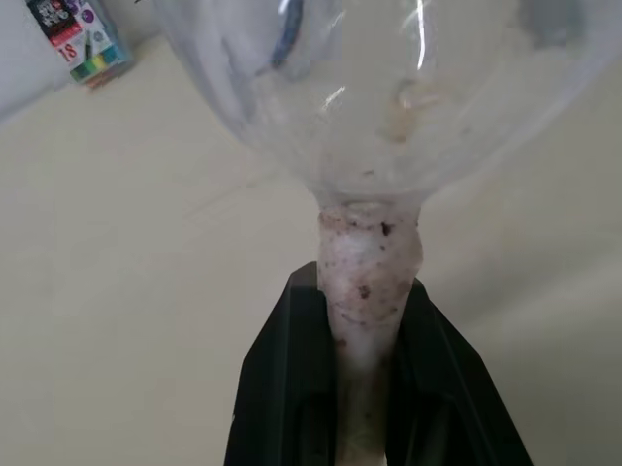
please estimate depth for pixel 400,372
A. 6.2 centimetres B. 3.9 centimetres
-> A.
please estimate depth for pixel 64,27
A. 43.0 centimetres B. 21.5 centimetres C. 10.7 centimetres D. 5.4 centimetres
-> A.
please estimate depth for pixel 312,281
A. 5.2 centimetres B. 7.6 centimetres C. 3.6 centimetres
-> B.
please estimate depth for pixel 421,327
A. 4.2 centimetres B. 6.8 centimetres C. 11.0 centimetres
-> B.
